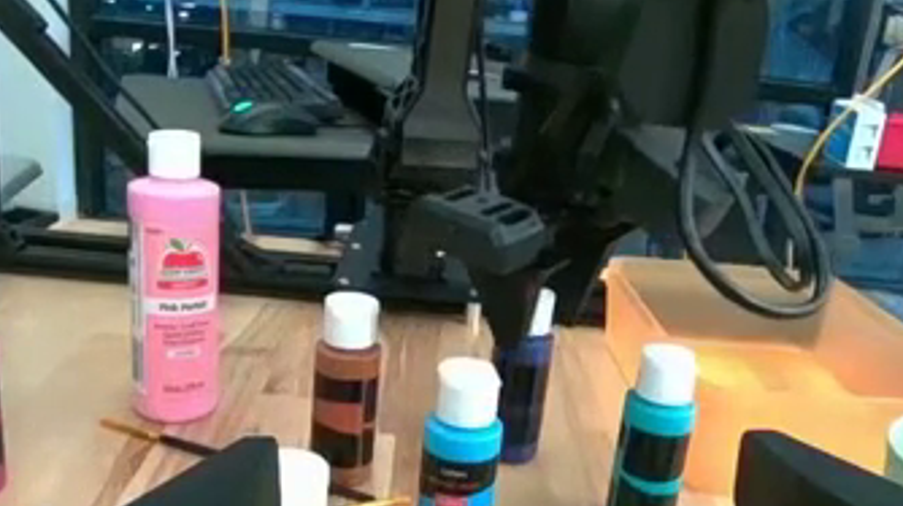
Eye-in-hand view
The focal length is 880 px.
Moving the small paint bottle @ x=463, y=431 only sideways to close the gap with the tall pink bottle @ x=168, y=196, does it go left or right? left
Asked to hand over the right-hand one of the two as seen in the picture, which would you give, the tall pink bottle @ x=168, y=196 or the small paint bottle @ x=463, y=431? the small paint bottle
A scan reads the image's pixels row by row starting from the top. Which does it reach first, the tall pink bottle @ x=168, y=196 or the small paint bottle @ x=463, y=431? the tall pink bottle
